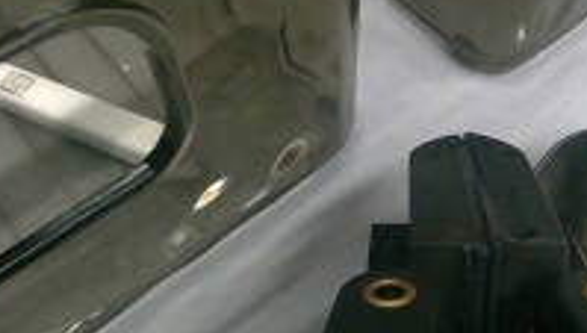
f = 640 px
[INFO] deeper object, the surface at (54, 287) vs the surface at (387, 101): the surface at (387, 101)
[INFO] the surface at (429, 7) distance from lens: 133 mm
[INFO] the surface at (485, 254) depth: 70 mm
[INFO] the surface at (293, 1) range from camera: 83 mm
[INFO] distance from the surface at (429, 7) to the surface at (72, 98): 72 mm
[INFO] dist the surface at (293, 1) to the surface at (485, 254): 40 mm
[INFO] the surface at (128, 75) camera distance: 135 mm
